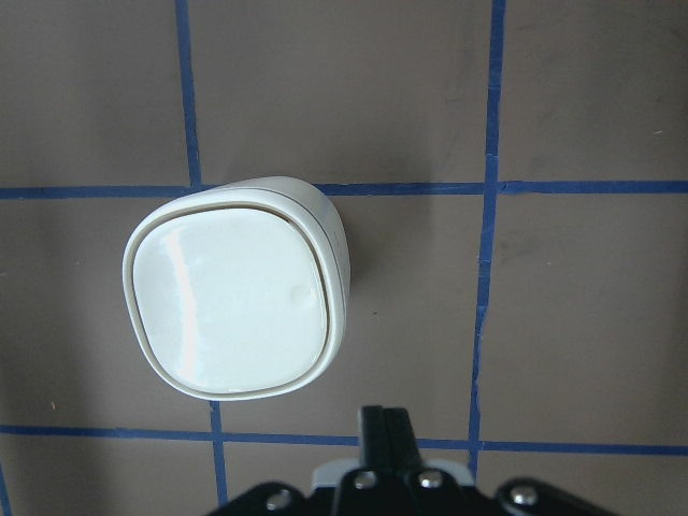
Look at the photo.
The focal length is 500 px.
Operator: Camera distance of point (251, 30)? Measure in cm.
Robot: 38.6
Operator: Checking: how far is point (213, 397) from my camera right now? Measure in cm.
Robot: 31.4
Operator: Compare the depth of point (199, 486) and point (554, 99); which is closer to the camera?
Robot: point (554, 99)
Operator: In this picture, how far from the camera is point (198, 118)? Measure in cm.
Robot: 40.6
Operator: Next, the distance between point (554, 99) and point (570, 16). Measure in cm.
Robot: 5.9
